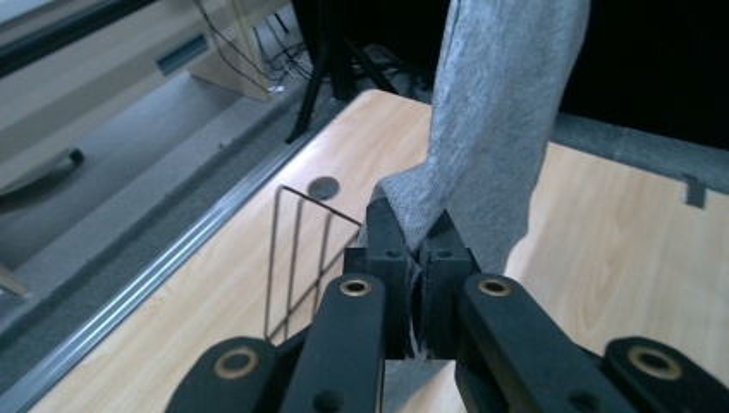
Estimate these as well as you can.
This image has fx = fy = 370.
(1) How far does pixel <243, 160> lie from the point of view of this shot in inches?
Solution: 58.8 inches or so.
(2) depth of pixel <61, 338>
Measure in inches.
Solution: Roughly 42.9 inches from the viewpoint.
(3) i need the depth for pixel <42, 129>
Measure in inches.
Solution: Close to 42.6 inches.
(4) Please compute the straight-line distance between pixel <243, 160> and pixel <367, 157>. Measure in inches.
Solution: About 40.6 inches, straight-line.
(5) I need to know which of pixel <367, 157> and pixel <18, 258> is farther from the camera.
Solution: It's pixel <18, 258>.
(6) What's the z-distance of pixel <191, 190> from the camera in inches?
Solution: About 55.6 inches from the camera.
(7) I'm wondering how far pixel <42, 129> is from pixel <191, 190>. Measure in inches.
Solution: Around 18.4 inches.
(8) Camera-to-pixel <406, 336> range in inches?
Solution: It's about 3.2 inches away.
